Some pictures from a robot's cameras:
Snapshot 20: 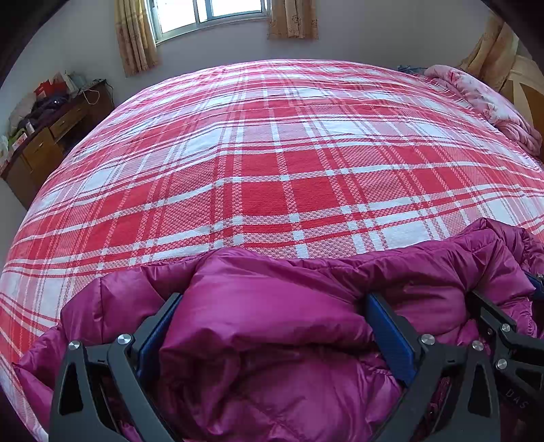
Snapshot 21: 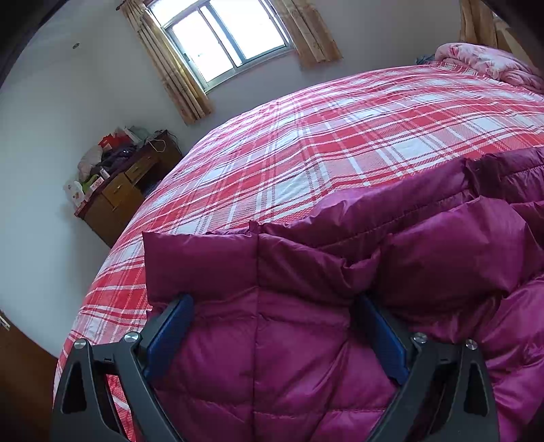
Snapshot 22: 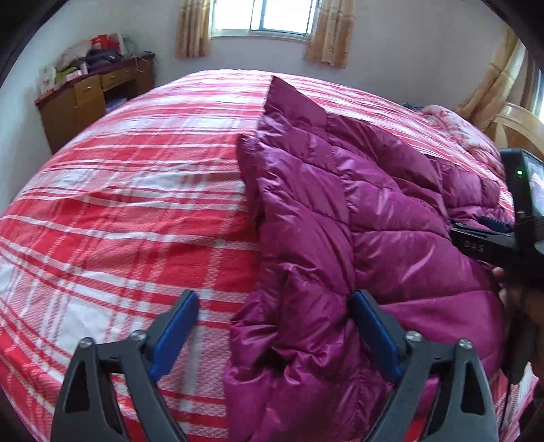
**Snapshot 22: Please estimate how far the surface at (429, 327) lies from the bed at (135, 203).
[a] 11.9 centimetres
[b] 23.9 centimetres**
b

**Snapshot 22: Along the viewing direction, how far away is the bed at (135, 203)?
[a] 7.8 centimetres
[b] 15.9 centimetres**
b

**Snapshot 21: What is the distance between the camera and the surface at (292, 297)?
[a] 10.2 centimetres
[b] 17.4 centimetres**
a

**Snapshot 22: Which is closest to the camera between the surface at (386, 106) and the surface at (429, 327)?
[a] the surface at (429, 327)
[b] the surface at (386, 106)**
a

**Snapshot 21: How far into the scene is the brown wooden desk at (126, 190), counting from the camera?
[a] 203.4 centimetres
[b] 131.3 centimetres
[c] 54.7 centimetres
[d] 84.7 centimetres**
b

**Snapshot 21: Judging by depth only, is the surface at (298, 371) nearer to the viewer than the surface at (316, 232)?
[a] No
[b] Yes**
b

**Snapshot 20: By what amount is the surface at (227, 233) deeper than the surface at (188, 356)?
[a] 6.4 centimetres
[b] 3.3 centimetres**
a

